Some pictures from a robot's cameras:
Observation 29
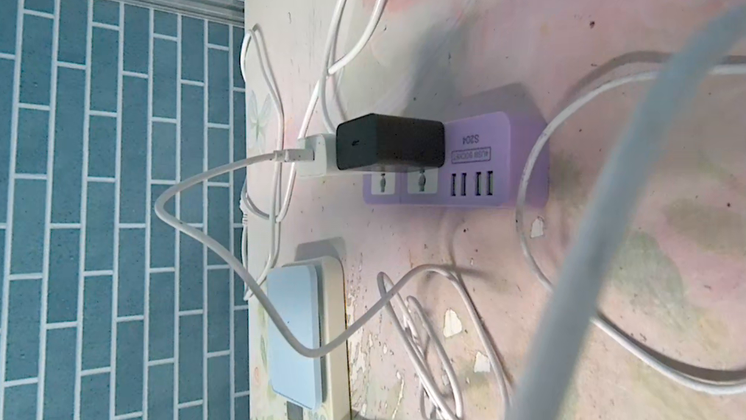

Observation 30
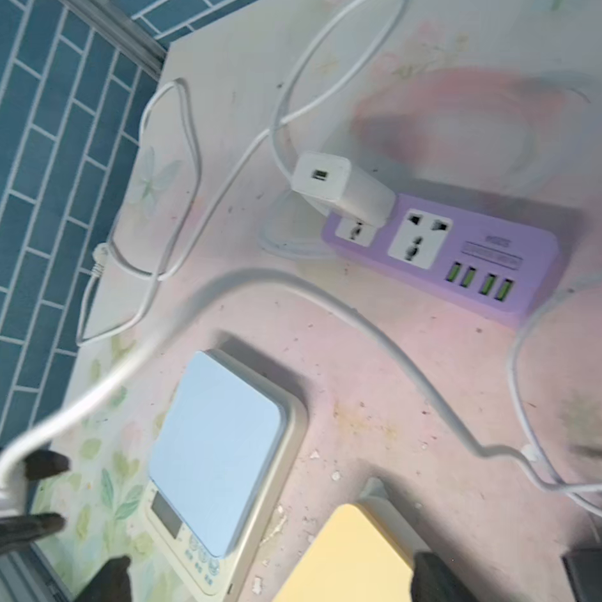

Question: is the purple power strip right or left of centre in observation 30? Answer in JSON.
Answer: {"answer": "right"}

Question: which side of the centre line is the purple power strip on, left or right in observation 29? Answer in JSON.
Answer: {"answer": "right"}

